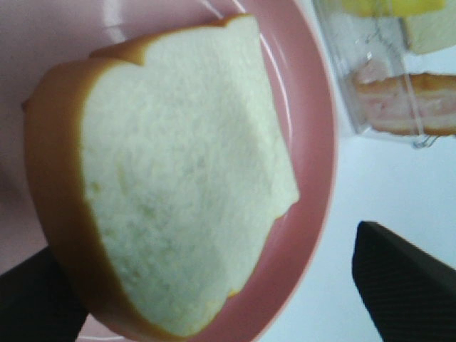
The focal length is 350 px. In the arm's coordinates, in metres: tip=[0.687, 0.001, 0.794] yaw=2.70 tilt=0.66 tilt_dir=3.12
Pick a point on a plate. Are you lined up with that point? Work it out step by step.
Plate: pixel (45, 33)
Where the gripper would land if it went straight down: (151, 208)
Offset right in the picture ≈ -0.043 m
Offset up in the picture ≈ 0.075 m
Picture right, in the arm's axes = (cos(yaw), sin(yaw)) = (cos(2.70), sin(2.70)) = (-0.904, 0.427)
Picture up, in the arm's axes = (-sin(yaw), cos(yaw)) = (-0.427, -0.904)
Move = offset right · picture right + offset up · picture up = -0.043 · (-0.904, 0.427) + 0.075 · (-0.427, -0.904) = (0.007, -0.086) m
Target = tip + move = (0.687, 0.001) + (0.007, -0.086) = (0.694, -0.085) m
Distance to move = √(0.007² + (-0.086)²) = 0.086 m
Lined up (within 0.02 m)? 0.086 ≥ 0.02, so no
